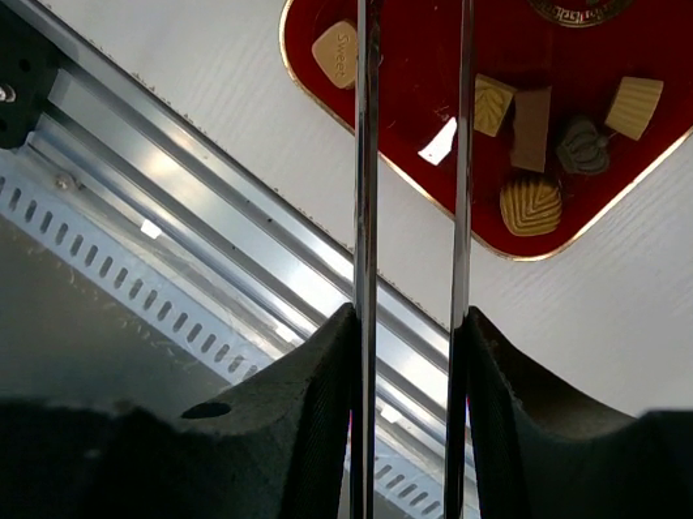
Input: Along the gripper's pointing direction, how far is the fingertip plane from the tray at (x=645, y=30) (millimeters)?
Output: 130 mm
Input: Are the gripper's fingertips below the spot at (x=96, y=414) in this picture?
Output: no
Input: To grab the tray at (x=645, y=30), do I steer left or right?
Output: right
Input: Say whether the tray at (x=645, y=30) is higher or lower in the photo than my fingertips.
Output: higher
